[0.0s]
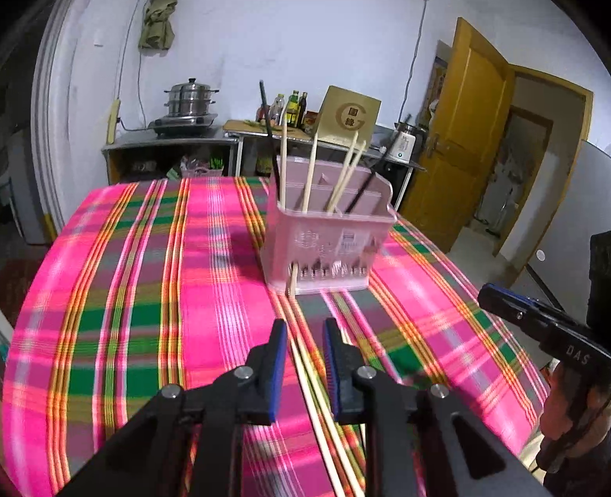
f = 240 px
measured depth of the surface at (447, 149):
135.7 cm
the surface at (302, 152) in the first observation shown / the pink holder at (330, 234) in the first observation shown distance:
136.4 cm
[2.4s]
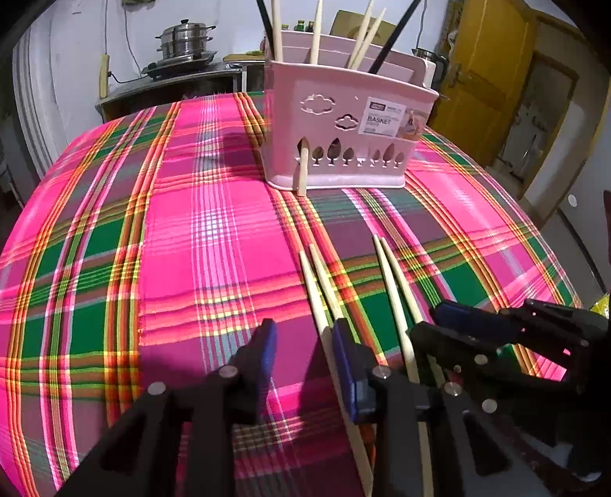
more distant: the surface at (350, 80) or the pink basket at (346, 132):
the pink basket at (346, 132)
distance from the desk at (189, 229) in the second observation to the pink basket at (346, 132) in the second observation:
14.3 cm
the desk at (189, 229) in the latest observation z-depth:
16.2 cm
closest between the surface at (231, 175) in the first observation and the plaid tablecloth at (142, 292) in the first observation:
the plaid tablecloth at (142, 292) in the first observation
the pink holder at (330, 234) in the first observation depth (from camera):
26.1 cm
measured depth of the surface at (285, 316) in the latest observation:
13.1 cm
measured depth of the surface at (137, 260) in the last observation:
13.9 cm
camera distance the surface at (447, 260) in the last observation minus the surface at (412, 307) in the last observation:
3.3 cm
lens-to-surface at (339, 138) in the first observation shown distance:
117.1 cm
